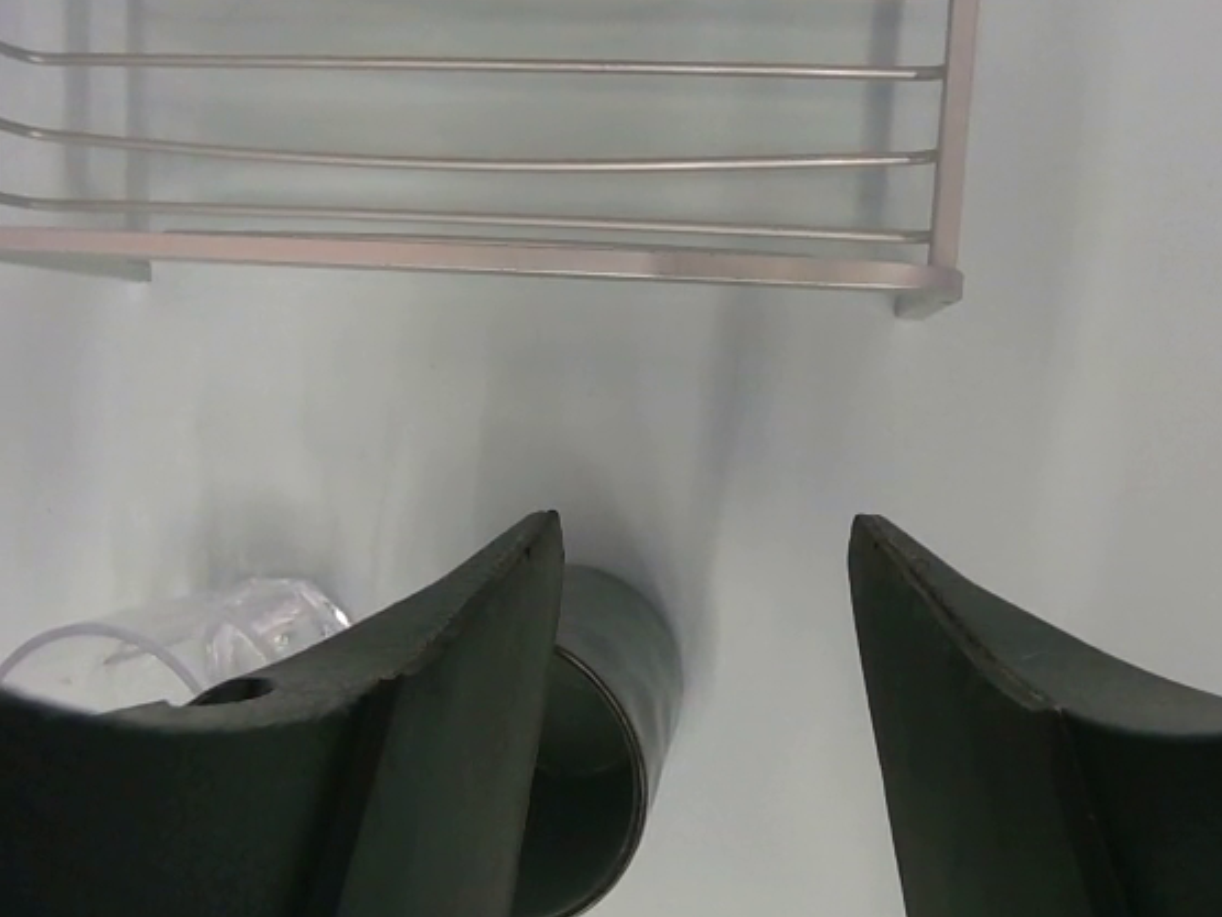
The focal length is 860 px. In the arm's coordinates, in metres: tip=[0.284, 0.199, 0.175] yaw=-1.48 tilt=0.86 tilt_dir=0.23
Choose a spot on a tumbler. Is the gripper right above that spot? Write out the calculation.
Tumbler: at (196, 638)
Going straight down, the gripper lands at: (780, 459)
Gap right in the picture ~ -0.172 m
Gap up in the picture ~ -0.051 m
Picture right, in the arm's axes = (cos(yaw), sin(yaw)) = (cos(-1.48), sin(-1.48)) = (0.091, -0.996)
Picture up, in the arm's axes = (-sin(yaw), cos(yaw)) = (0.996, 0.091)
Move = gap right * picture right + gap up * picture up = -0.172 * (0.091, -0.996) + (-0.051) * (0.996, 0.091) = (-0.066, 0.167) m
Goal = tip + move = (0.284, 0.199) + (-0.066, 0.167) = (0.218, 0.366) m
Distance to move = sqrt((-0.066)**2 + 0.167**2) = 0.180 m
Lined up (within 0.02 m)? 0.180 >= 0.02, so no
